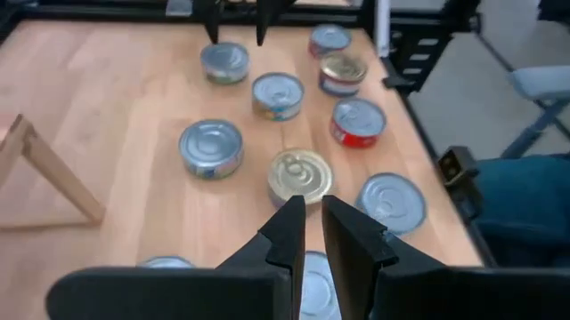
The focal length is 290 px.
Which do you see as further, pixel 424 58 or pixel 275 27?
pixel 424 58

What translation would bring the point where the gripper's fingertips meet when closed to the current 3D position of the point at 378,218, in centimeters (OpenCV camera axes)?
(10.3, 4.9, 24.4)

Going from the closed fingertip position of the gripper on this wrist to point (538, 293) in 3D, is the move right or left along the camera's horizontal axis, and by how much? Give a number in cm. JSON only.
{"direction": "right", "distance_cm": 2.1}

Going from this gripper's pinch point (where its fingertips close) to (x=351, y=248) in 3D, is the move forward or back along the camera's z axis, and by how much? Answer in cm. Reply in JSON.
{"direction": "back", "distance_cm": 3.4}

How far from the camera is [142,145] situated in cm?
41.9

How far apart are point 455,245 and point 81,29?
2.481 ft

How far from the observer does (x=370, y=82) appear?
0.566 meters

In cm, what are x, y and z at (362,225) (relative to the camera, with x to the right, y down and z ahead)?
(2.1, 1.7, 7.9)

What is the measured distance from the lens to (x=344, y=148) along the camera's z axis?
45.5 cm

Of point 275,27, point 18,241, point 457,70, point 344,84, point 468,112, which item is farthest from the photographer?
point 457,70

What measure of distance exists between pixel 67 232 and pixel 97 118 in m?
0.187

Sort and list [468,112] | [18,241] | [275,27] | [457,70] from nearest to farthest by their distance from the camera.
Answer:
[18,241] → [275,27] → [468,112] → [457,70]

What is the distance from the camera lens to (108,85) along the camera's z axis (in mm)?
484

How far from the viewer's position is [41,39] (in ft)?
1.755

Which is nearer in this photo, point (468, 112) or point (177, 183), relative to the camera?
point (177, 183)

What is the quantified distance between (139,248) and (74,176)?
10.5 cm

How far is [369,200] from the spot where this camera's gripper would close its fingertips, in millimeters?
276

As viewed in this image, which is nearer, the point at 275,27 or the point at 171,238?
the point at 171,238

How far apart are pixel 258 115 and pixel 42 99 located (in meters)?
0.342

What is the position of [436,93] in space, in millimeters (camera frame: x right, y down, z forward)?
(1025, -473, 1964)

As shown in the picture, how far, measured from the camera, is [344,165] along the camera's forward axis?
435 millimetres

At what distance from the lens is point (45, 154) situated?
9.85 inches

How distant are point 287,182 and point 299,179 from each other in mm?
17

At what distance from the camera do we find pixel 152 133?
43.4cm

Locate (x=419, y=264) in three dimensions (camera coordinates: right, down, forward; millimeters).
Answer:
(27, 21, 58)

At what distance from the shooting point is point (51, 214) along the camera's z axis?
33.9cm

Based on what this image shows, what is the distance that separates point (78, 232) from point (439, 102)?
206.9 centimetres
